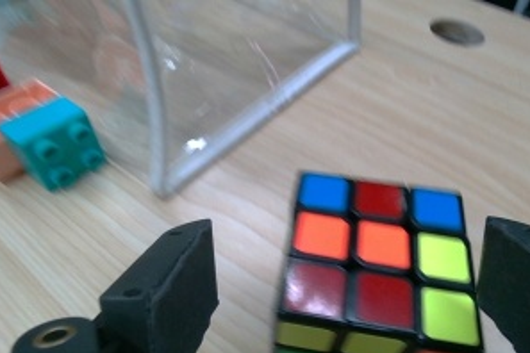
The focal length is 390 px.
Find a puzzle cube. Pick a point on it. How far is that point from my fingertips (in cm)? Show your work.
Where the fingertips would meet: at (346, 236), depth ≈ 11.2 cm
Puzzle cube: at (377, 334), depth ≈ 10.1 cm
Ahead = object depth − fingertip depth = 10.1 − 11.2 = -1.1 cm
Right of the fingertips ≈ 0.7 cm
Down from the fingertips ≈ 2.5 cm
Total distance = √(ahead² + right² + down²) = √((-1.1)² + 0.7² + 2.5²) = 2.8 cm
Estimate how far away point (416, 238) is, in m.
0.12
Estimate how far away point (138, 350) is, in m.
0.06
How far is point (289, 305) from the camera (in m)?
0.10
